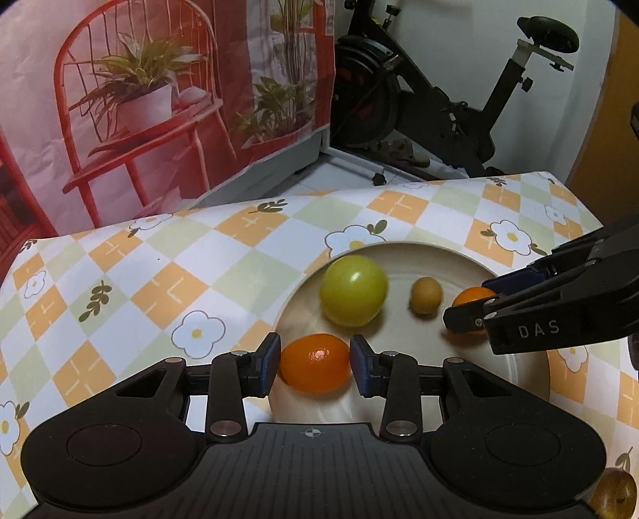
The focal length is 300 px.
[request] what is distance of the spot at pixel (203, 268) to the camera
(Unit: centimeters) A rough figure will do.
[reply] The camera is 25 cm from the spot at pixel (203, 268).
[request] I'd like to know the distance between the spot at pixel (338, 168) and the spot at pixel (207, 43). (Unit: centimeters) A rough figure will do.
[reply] About 80 cm.
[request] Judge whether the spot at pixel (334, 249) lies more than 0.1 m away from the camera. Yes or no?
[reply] yes
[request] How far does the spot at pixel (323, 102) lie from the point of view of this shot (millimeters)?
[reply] 998 mm or so.
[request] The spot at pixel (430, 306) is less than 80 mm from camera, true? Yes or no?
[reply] no
